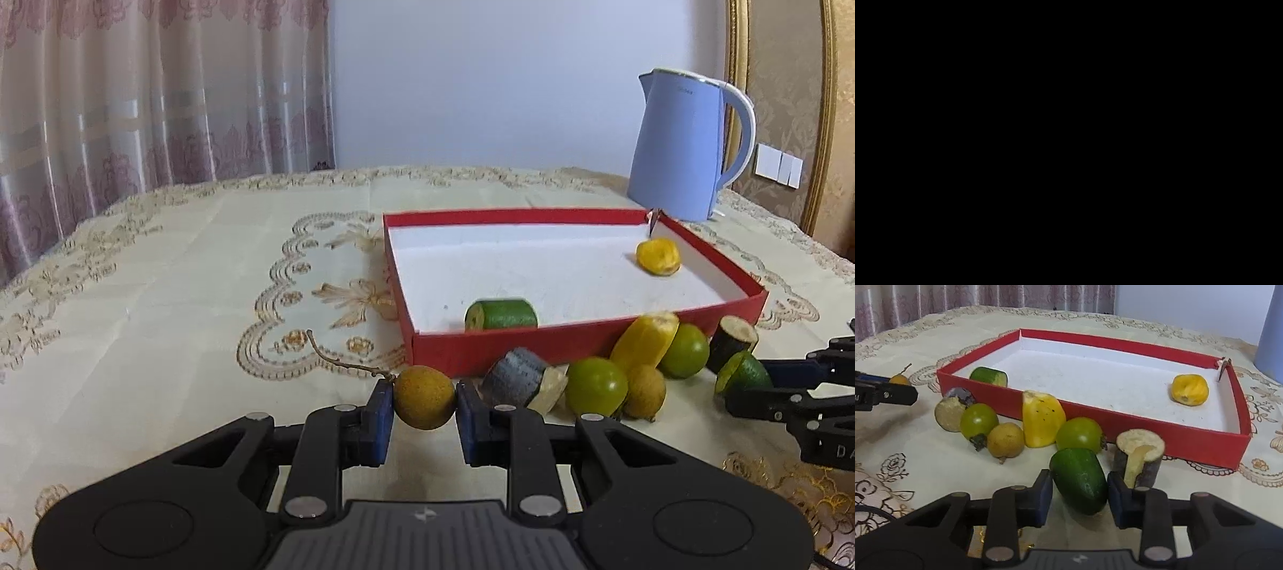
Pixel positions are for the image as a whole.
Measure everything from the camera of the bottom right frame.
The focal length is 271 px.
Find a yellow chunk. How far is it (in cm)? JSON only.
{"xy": [1043, 419], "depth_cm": 20.3}
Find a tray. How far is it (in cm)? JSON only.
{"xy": [1196, 435], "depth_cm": 19.1}
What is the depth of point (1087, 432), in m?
0.20
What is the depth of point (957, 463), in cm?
19.7
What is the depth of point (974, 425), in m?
0.20
